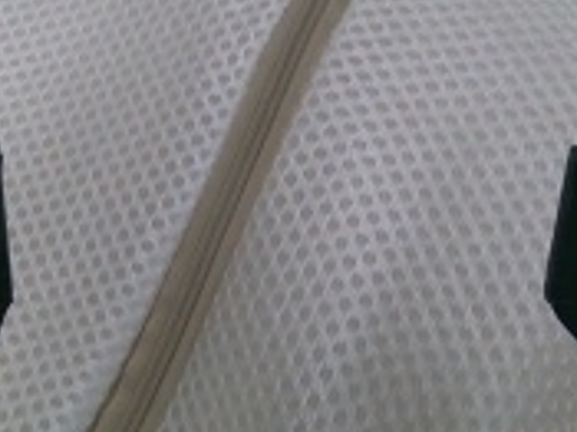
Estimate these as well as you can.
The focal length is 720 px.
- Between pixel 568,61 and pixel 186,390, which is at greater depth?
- Pixel 568,61.
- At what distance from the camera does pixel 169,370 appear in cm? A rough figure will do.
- 15 centimetres.
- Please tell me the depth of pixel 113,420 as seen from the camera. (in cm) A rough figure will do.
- 15 centimetres.
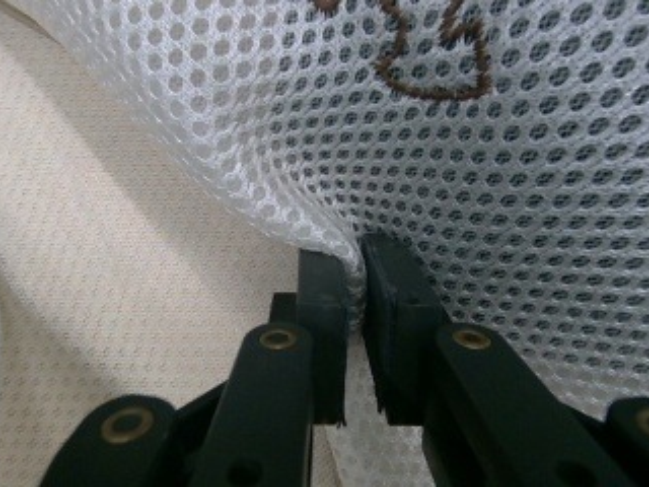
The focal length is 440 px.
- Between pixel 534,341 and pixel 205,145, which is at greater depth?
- Pixel 534,341.
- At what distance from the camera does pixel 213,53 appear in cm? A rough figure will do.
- 9 centimetres.
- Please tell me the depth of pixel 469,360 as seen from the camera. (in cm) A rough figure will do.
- 7 centimetres.
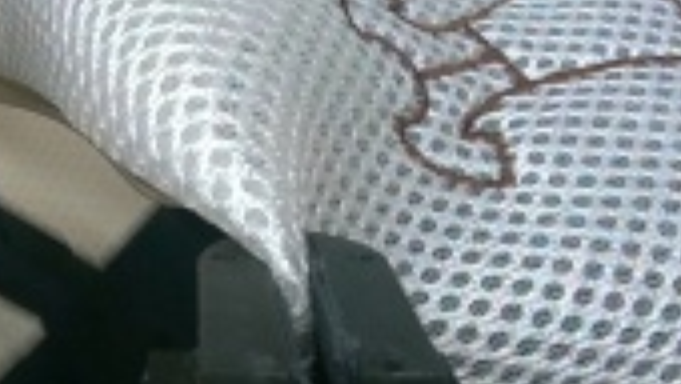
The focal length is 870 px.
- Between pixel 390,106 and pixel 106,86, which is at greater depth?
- Pixel 390,106.
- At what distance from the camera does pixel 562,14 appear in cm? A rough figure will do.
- 20 centimetres.
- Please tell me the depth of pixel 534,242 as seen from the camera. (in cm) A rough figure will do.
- 15 centimetres.
